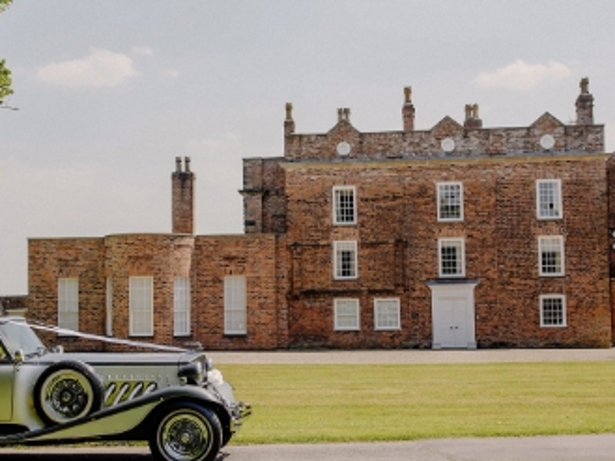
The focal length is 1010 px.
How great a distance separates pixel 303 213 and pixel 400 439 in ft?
99.2

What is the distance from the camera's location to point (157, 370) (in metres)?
11.0

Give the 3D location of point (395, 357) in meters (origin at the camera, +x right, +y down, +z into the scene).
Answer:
(2.95, 4.30, 34.57)

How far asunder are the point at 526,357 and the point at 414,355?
12.5 ft

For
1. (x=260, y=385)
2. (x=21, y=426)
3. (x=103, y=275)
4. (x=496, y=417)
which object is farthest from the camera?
(x=103, y=275)

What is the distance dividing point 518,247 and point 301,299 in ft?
30.3

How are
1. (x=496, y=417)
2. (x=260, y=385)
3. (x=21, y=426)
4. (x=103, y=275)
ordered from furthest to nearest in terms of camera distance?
(x=103, y=275) > (x=260, y=385) > (x=496, y=417) > (x=21, y=426)

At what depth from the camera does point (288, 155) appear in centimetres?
4320

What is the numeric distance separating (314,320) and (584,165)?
1287 cm

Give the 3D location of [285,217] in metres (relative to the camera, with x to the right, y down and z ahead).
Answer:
(-1.07, -0.61, 47.63)

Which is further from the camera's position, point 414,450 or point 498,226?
point 498,226

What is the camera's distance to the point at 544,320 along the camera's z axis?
42442 millimetres

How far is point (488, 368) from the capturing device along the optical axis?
1074 inches

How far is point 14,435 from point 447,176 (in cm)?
3385

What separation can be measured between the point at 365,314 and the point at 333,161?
21.5 feet

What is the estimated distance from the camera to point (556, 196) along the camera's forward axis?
140 feet

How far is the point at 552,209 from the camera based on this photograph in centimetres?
4273

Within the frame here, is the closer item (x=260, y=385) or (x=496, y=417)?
(x=496, y=417)

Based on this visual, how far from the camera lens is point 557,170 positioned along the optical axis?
42.8 metres

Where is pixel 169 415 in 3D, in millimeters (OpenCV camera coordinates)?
(-1432, 1917, 10417)

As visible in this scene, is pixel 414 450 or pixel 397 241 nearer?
pixel 414 450

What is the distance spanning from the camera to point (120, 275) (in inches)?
1554

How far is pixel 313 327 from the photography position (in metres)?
42.3
